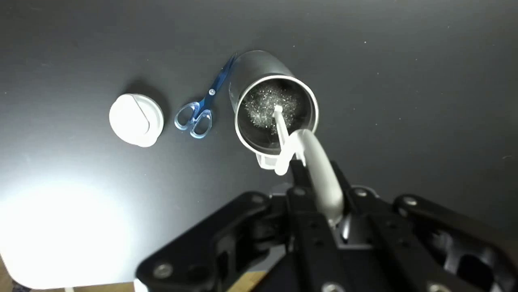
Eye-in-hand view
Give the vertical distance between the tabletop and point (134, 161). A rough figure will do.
0 cm

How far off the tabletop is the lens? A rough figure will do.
51 cm

